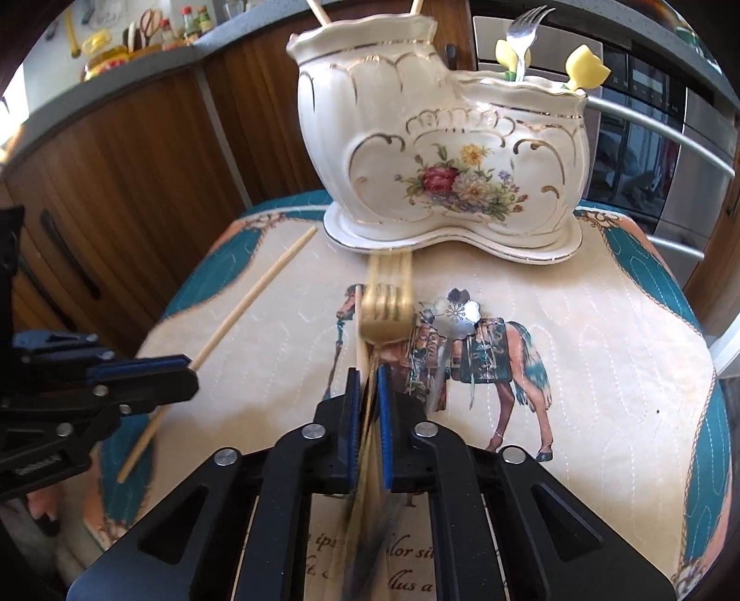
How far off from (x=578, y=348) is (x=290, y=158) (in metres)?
0.52

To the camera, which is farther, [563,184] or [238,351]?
[238,351]

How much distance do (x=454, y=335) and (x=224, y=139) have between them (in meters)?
0.57

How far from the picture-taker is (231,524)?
4.9cm

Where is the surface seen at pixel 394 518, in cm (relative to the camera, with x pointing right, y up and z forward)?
(1.0, -8.5, 9.1)

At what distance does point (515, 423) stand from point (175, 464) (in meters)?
0.18

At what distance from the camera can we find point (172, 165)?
354 mm

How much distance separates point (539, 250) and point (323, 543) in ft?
0.62

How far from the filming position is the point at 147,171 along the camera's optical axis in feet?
1.01

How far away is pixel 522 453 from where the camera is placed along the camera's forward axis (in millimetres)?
65

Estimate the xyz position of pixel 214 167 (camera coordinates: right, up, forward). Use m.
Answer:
(-0.304, 0.270, 0.448)

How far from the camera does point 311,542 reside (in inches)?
3.38

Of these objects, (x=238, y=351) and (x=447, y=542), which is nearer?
(x=447, y=542)

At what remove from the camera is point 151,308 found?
0.36m

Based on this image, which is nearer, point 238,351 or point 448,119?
point 448,119

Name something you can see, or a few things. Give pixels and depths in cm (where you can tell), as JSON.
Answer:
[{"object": "silver flower-headed spoon", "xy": [456, 315], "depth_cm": 15.2}, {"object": "oven", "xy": [670, 138]}, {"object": "quilted mat", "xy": [577, 323], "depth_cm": 13.2}, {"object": "gold fork", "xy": [386, 309], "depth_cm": 13.7}, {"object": "silver fork", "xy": [522, 33]}, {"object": "holder", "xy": [443, 153], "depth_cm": 12.3}]

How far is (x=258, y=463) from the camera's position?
0.232 feet

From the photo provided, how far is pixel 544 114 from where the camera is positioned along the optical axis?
0.294 ft
